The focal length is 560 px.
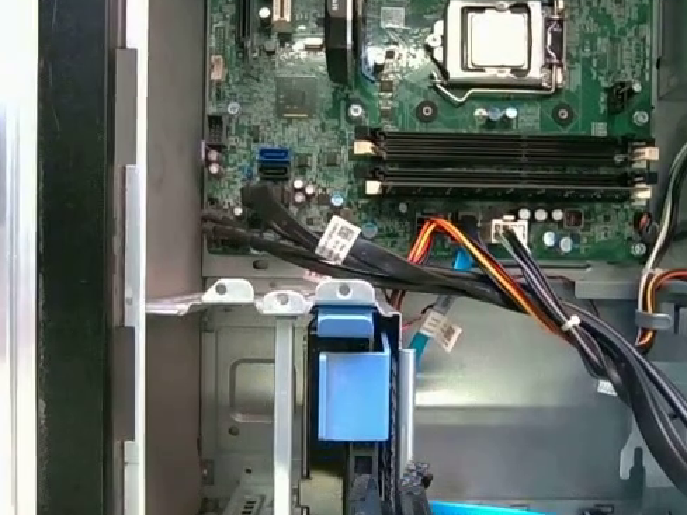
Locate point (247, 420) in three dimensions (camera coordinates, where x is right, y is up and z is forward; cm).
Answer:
(-5.5, -9.3, 31.4)

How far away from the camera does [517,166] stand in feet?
0.983

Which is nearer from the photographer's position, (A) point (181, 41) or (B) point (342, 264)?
(B) point (342, 264)

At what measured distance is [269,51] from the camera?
0.997ft

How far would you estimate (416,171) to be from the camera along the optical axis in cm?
29.5

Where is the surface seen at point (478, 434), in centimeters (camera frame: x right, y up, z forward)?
(7.9, -10.3, 31.8)

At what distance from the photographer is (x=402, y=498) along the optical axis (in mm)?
145

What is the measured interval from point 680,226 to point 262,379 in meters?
0.255

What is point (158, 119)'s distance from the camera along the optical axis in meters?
0.232

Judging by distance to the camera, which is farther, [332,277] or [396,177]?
[396,177]

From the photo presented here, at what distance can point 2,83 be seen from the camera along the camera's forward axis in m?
0.323

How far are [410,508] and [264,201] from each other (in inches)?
6.17

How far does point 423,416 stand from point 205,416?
12.5 centimetres

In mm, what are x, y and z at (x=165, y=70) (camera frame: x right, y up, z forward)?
(-76, 79, 240)

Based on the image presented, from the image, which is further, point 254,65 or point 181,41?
point 254,65

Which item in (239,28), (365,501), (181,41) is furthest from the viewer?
(239,28)

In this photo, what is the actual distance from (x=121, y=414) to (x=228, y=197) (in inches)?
6.71

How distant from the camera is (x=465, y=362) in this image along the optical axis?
12.59 inches

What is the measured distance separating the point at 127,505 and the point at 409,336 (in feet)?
0.493

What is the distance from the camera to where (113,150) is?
15.1cm

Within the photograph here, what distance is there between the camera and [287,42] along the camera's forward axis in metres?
0.306

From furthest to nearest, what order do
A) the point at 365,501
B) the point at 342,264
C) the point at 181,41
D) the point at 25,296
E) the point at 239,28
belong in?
the point at 25,296, the point at 239,28, the point at 181,41, the point at 342,264, the point at 365,501

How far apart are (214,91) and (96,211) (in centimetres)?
17.6
